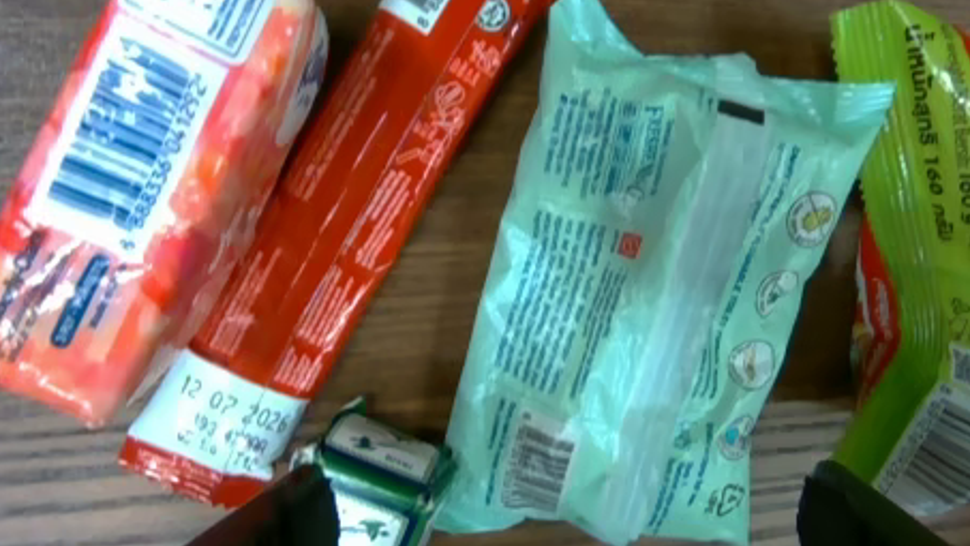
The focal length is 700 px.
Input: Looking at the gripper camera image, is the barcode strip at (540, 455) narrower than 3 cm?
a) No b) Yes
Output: b
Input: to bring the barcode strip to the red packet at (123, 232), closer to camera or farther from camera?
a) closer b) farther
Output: a
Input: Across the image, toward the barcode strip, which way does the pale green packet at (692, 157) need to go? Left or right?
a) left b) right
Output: a
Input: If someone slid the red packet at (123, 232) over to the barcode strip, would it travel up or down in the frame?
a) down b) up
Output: a
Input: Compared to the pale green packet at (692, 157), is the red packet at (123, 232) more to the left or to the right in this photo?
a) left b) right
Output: a
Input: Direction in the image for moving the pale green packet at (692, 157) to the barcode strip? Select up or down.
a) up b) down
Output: b
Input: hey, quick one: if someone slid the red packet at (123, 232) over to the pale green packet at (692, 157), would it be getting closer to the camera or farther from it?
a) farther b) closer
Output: a
